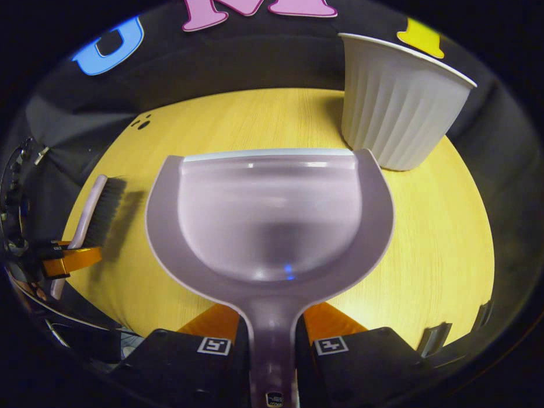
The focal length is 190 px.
[INFO] closest to lens, point [260, 266] or point [216, 90]: point [260, 266]
[INFO] farther object (point [357, 223] | point [234, 90]): point [234, 90]
[INFO] point [273, 133] camera depth (cm): 35
[INFO] lens-to-point [292, 349] distance (cm): 7
